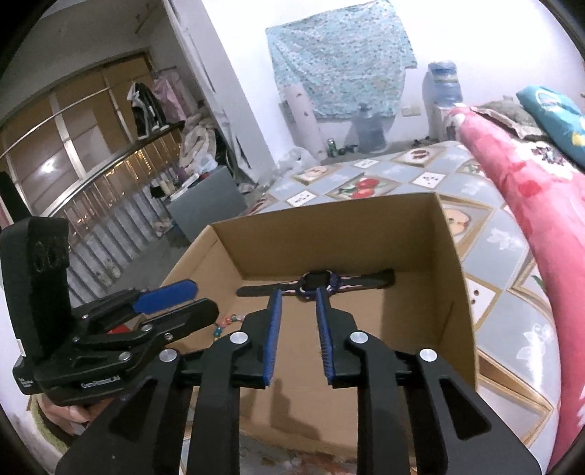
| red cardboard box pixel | Not in frame. |
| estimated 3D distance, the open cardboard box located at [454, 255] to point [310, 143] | 204 cm. |
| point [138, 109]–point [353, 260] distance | 262 cm. |
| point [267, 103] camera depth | 175 cm. |
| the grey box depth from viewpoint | 156 cm. |
